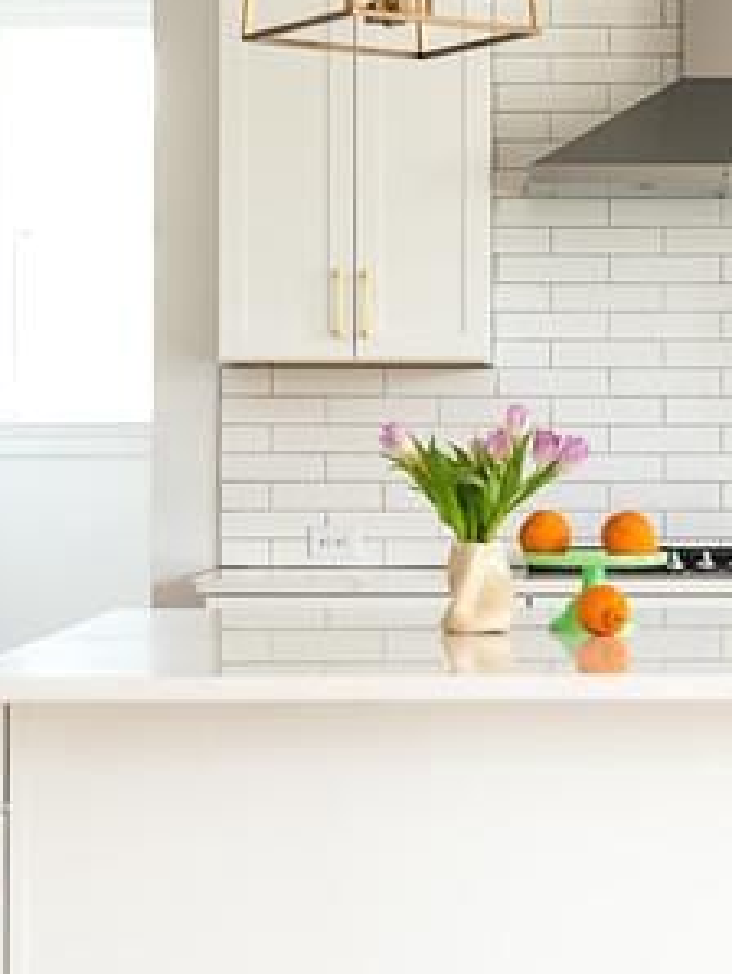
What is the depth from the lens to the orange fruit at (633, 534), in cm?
374.2
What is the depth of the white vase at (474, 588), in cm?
338.5
